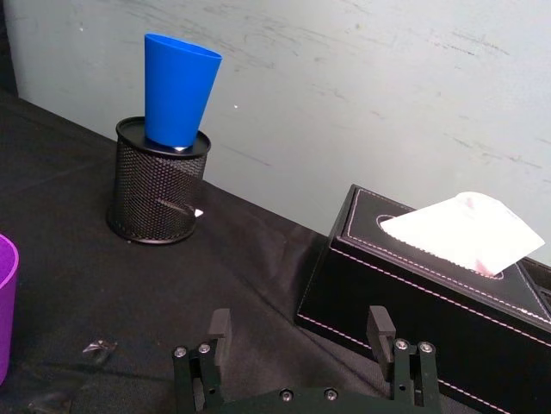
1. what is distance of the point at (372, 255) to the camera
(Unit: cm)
24.8
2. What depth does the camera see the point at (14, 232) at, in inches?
11.2
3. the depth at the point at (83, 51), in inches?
30.6
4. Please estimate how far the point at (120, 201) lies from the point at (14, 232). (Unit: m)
0.087
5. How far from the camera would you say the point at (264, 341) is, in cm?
26.6
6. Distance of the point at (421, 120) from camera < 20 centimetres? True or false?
False
